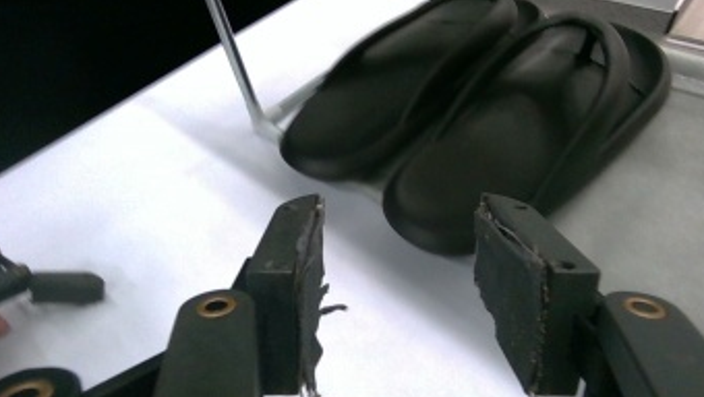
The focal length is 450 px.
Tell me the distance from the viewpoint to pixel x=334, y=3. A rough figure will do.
The camera is 52 centimeters from pixel x=334, y=3.
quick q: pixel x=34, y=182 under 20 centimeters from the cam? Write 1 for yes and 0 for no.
0
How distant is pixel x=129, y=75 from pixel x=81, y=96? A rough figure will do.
I get 9 centimeters.
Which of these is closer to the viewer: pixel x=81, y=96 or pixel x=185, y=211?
That would be pixel x=185, y=211.
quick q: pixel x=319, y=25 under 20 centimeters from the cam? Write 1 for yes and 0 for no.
0
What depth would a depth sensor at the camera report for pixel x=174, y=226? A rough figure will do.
34 centimeters.
